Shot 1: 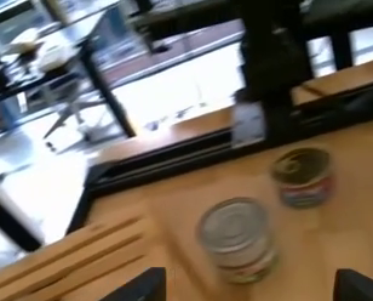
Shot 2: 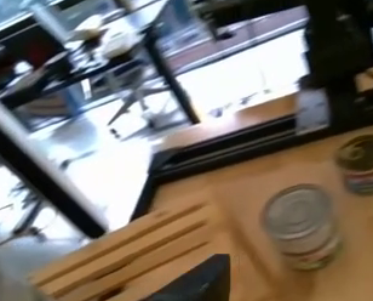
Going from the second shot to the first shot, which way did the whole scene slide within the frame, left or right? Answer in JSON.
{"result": "left"}
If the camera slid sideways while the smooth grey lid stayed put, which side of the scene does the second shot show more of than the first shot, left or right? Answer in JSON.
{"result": "left"}
